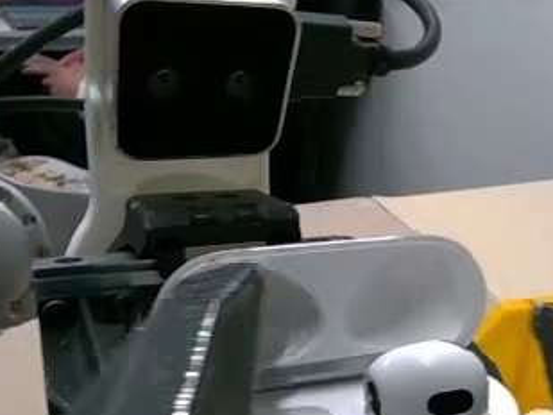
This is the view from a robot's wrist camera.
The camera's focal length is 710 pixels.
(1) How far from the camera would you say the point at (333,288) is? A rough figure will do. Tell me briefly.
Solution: Around 115mm.
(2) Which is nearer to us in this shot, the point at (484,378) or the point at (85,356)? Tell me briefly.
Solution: Looks like the point at (484,378).
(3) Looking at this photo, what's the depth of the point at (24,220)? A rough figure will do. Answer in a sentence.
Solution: It's about 239mm away.
